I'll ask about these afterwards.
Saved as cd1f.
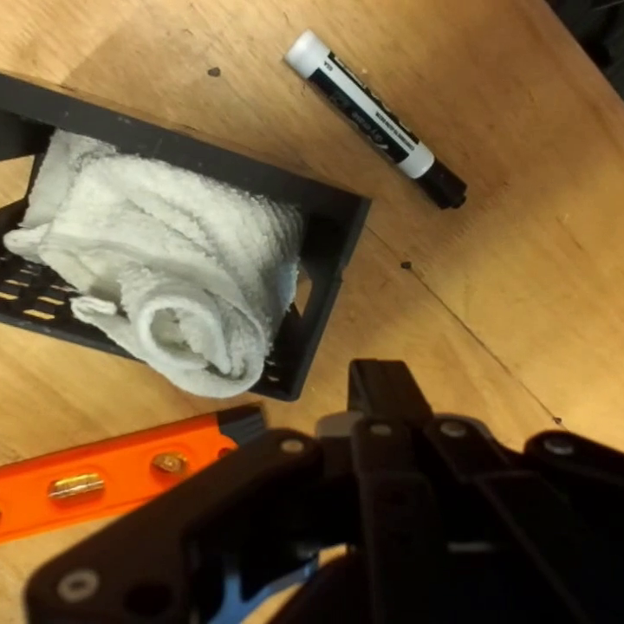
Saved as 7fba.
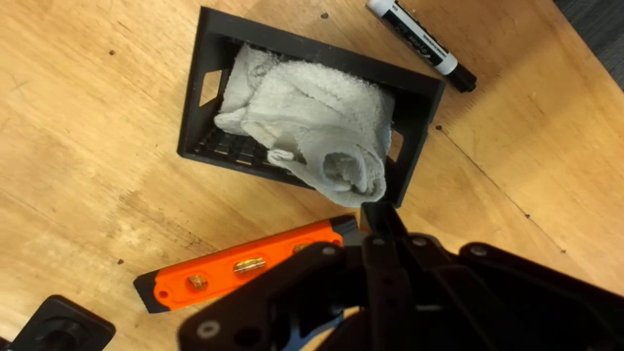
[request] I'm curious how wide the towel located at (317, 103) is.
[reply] I'd say 0.061 m.
